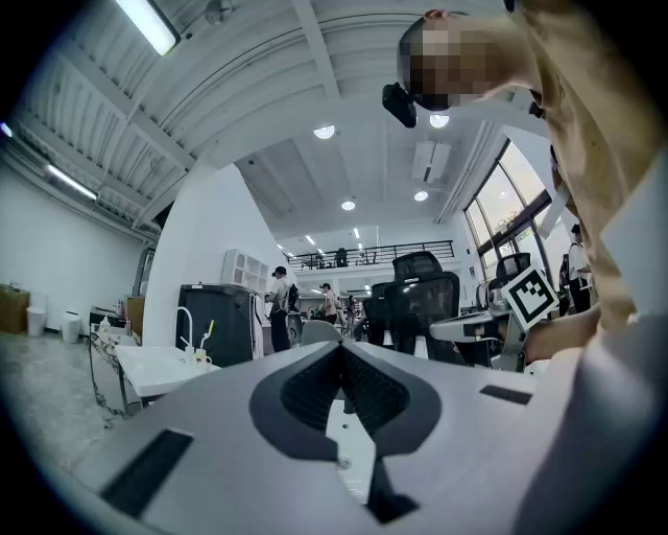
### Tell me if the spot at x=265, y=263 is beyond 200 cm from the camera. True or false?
true

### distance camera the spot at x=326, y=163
approx. 483 cm

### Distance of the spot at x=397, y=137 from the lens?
approx. 367 cm

